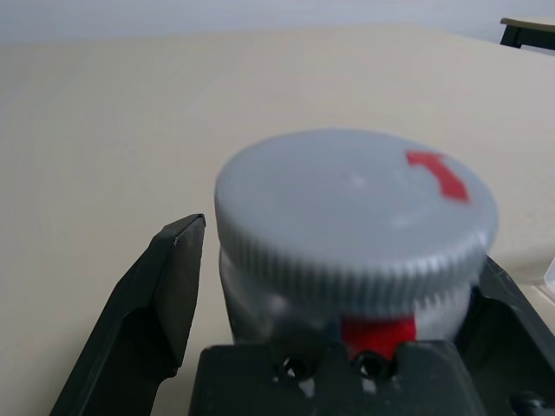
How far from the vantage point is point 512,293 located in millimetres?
83

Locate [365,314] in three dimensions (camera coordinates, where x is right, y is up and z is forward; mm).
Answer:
(19, -23, 75)

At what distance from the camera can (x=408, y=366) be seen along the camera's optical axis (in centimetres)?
6.0

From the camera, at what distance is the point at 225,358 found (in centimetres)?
6.4

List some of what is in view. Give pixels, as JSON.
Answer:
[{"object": "ribbed grey screw cap", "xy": [356, 209]}]

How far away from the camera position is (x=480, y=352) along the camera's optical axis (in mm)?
87

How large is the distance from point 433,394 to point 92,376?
6.1cm

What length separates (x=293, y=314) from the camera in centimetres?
7.8

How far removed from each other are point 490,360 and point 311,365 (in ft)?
0.171

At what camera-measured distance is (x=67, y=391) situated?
2.40 inches

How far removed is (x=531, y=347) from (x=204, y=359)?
6.8 cm

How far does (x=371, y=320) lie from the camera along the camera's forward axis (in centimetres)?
7.5

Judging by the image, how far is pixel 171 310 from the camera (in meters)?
0.089

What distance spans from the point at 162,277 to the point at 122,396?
0.089ft

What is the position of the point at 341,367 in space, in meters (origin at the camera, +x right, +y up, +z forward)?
(0.011, -0.028, 0.061)

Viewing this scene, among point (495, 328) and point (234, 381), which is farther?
point (495, 328)

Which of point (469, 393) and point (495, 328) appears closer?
point (469, 393)

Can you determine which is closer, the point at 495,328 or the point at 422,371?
the point at 422,371
